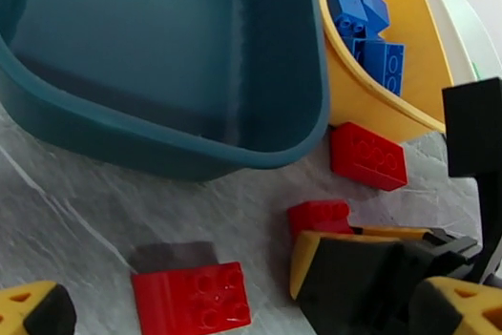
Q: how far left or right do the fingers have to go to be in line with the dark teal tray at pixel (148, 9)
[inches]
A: left by 2.3
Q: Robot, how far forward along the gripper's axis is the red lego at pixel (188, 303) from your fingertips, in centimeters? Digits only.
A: 4.3
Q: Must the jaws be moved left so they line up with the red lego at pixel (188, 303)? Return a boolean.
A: true
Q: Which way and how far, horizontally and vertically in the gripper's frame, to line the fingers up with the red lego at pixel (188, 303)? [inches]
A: left by 1.0, then down by 2.4
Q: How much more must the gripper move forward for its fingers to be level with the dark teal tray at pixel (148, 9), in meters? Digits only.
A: 0.177
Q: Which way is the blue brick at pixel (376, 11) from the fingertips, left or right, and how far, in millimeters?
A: right by 119
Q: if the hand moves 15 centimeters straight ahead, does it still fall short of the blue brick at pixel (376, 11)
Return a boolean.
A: true
